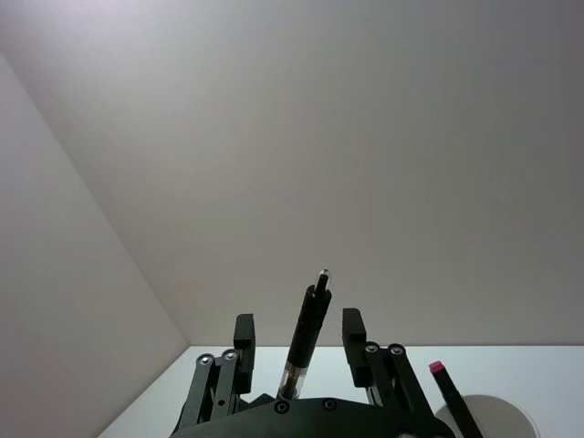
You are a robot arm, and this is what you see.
- The spot at x=296, y=318 nearer to the lens than the spot at x=398, y=128?
- no
- Figure out the depth difference between the spot at x=235, y=171 and the closer spot at x=551, y=338
Report lengths in mm.
- 142 millimeters
- Which object has the greater depth, the spot at x=279, y=267 or the spot at x=208, y=284?
- the spot at x=208, y=284
